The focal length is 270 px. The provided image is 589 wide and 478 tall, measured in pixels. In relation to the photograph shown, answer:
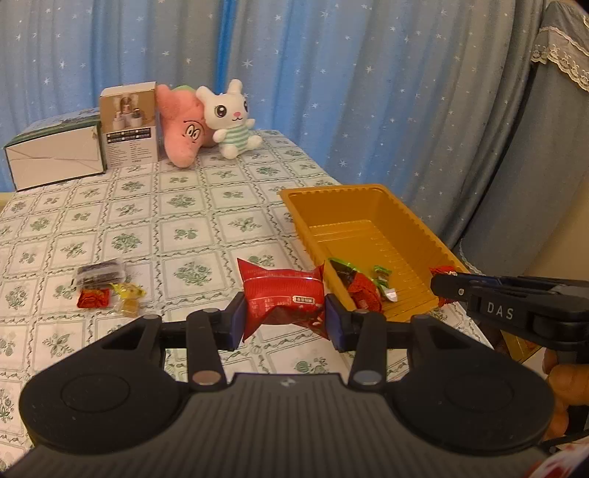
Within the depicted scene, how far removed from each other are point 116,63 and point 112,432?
3.238 feet

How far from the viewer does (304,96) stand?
0.846 meters

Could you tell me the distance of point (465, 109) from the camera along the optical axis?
2.833 feet

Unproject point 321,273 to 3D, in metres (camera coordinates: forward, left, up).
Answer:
(0.157, -0.020, -0.024)

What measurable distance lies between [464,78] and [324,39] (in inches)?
23.37

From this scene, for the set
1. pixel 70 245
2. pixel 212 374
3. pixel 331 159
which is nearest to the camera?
pixel 212 374

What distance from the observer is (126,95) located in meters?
0.467

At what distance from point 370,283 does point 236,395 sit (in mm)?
313

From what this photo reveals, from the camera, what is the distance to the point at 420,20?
2.174 feet

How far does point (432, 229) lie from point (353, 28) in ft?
3.128

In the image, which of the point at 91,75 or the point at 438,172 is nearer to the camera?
the point at 91,75

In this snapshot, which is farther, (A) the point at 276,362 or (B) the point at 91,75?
(B) the point at 91,75

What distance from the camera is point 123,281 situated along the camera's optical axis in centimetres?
31.7

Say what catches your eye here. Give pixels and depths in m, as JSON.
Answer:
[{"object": "white bunny plush", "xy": [230, 120], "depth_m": 0.587}, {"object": "red candy", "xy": [94, 298], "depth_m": 0.281}, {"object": "red snack packet", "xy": [282, 299], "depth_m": 0.135}, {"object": "yellow candy", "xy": [128, 294], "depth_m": 0.294}, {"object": "dark packet", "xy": [100, 273], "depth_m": 0.306}, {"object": "tablecloth", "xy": [184, 206], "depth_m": 0.470}]

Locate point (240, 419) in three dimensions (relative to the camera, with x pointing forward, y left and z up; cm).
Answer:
(4.7, 1.0, -3.9)

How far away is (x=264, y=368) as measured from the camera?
0.902ft

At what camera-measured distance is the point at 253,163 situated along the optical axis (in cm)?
64.0

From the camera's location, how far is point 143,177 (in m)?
0.536
